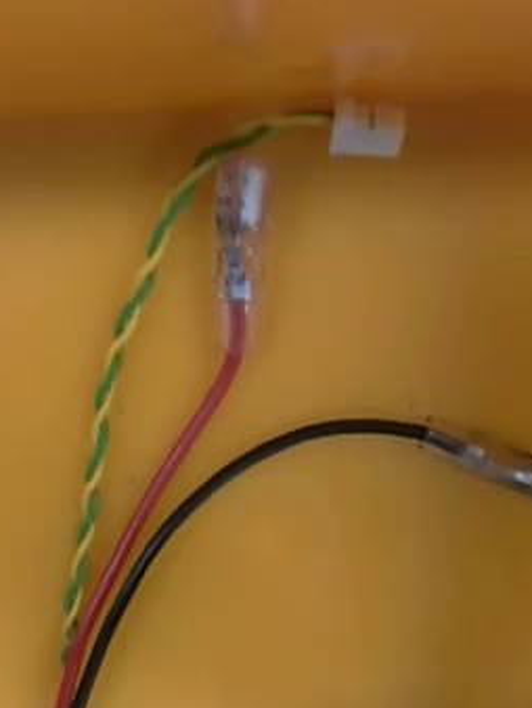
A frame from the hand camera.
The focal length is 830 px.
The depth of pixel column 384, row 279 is 0.108 m.
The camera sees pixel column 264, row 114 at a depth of 0.102 m.
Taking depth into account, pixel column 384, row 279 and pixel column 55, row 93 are 0.046 m apart.
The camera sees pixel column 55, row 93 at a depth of 0.095 m.
